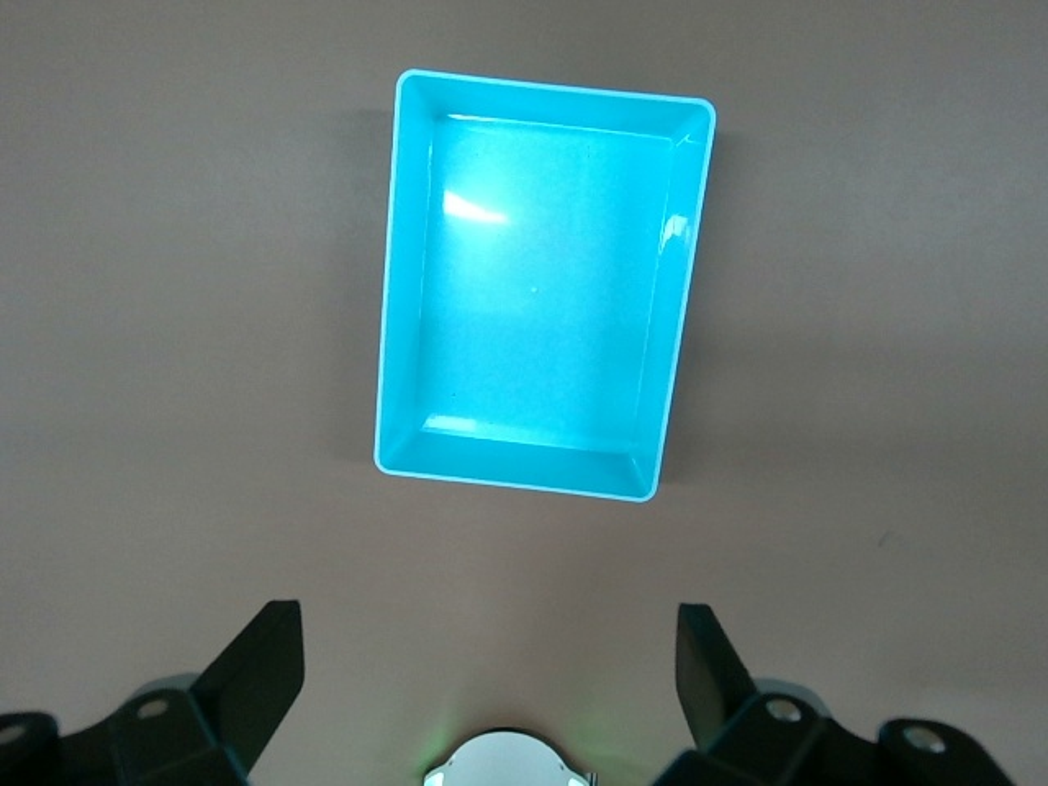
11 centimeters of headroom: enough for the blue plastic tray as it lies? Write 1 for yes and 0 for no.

1

